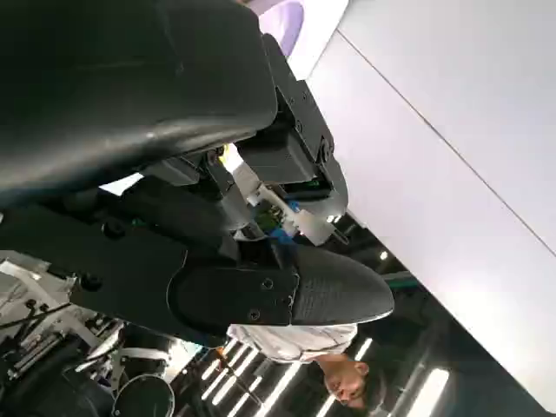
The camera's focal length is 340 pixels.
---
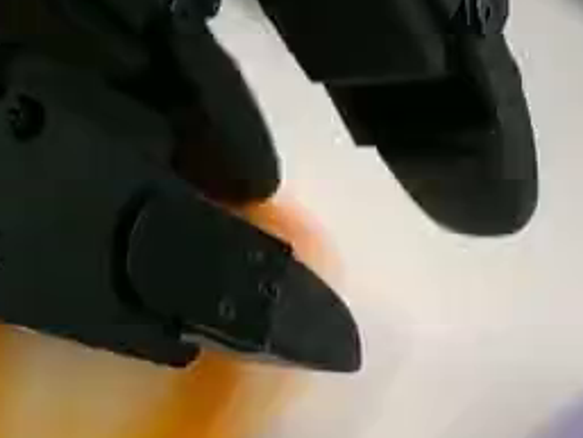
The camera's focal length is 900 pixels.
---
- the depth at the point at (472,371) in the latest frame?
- Around 0.252 metres.
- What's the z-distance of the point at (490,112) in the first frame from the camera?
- It's 0.524 metres away.
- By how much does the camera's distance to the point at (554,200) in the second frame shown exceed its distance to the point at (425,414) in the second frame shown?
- About 0.085 metres.
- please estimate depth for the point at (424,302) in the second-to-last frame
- 2.955 metres from the camera.
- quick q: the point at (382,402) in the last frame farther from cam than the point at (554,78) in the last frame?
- nope
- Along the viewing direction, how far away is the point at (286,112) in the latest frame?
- About 0.292 metres from the camera.
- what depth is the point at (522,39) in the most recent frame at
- Estimated at 0.396 metres.
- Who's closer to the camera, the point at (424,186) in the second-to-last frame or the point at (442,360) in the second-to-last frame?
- The nearer one is the point at (424,186) in the second-to-last frame.
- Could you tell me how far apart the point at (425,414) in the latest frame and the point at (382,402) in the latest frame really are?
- I'd say 0.013 metres.
